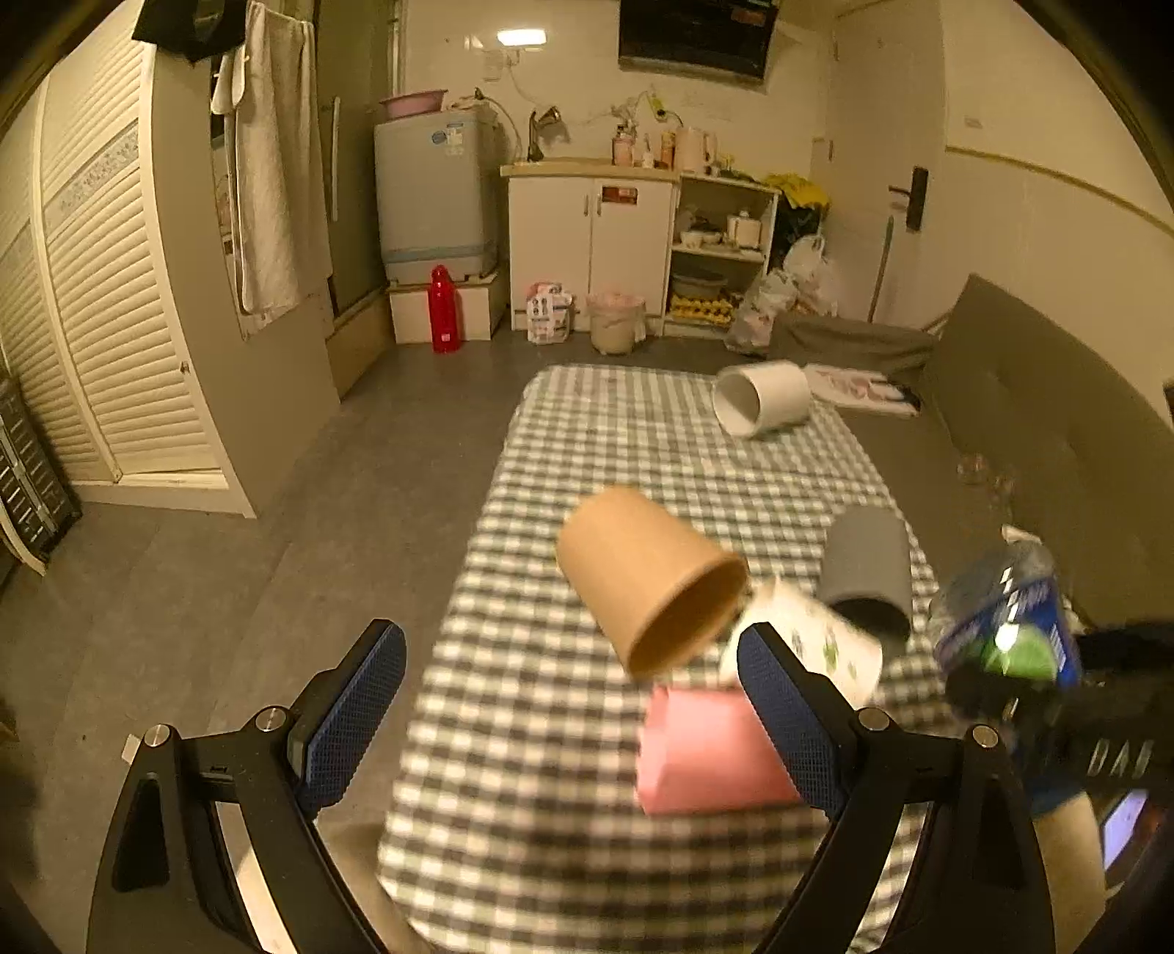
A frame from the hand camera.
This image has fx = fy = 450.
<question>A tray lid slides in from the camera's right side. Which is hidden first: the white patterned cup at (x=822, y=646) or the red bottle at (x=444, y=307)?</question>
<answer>the white patterned cup</answer>
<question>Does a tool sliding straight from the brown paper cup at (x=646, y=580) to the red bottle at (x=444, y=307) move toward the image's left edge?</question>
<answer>yes</answer>
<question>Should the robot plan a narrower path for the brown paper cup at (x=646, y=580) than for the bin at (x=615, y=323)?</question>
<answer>yes</answer>
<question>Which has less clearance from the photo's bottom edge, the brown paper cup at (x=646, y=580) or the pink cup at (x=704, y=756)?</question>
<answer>the pink cup</answer>
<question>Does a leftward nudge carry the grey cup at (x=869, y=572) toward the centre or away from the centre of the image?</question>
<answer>toward the centre</answer>
